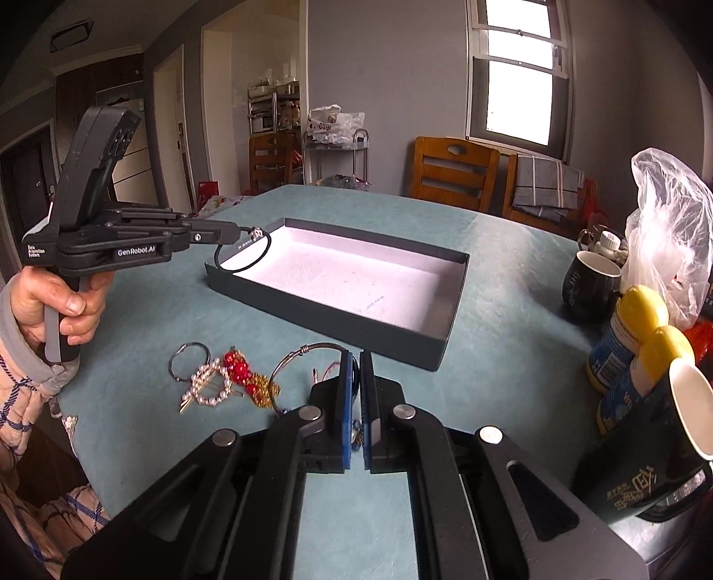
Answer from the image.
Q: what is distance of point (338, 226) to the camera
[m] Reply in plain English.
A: Point (338, 226) sits 0.399 metres from the camera.
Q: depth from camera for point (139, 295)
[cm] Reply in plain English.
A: From where the picture was taken, point (139, 295) is about 32.8 centimetres away.
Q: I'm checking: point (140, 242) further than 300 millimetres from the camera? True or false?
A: False.
